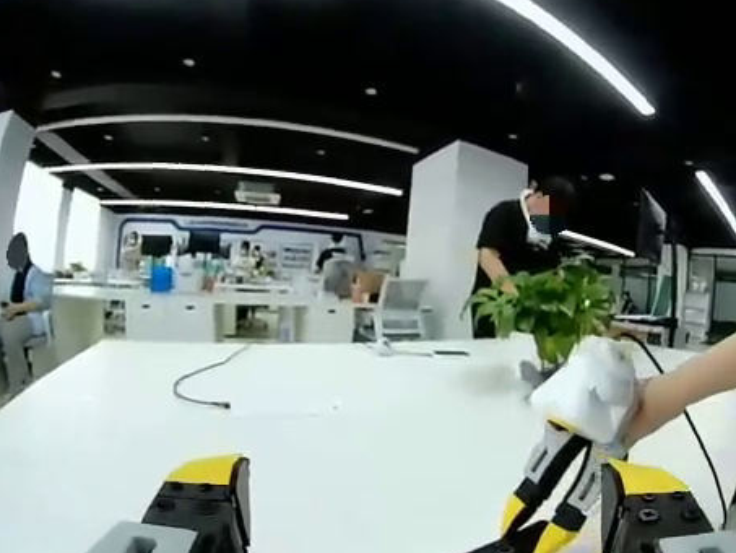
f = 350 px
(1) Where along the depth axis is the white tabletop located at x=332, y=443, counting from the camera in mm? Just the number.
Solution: 465
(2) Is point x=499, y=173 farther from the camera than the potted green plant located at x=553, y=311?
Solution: yes
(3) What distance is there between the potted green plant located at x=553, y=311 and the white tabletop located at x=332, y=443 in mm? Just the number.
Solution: 554
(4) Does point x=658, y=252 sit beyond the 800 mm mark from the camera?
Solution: yes
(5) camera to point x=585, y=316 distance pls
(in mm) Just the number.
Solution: 659
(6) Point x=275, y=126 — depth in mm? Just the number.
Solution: 3558
